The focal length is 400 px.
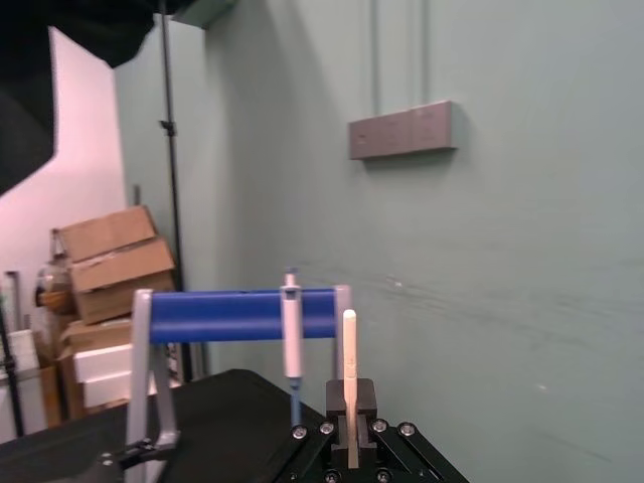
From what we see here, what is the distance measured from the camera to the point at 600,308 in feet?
2.02

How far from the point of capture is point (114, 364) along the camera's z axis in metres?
1.61

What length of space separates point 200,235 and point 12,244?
129.7 cm

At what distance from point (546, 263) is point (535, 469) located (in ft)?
1.26

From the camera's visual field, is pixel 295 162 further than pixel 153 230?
No

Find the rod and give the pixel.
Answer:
[349,353]

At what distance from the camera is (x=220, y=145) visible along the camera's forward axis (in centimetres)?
147.7

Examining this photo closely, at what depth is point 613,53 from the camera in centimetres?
57.4

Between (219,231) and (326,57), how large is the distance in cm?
81.0

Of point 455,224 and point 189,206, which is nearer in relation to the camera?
point 455,224

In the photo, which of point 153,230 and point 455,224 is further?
point 153,230

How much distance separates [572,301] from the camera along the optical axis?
0.65 metres

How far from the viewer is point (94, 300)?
1650mm

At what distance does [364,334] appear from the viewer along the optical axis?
1011 mm

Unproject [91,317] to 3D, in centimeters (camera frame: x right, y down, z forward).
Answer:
(-99.7, 29.6, 167.0)

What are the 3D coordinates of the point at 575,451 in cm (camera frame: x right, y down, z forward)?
(42.2, 34.5, 66.5)

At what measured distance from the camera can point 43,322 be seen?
2280 millimetres

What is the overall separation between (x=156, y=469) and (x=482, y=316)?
61.2 centimetres
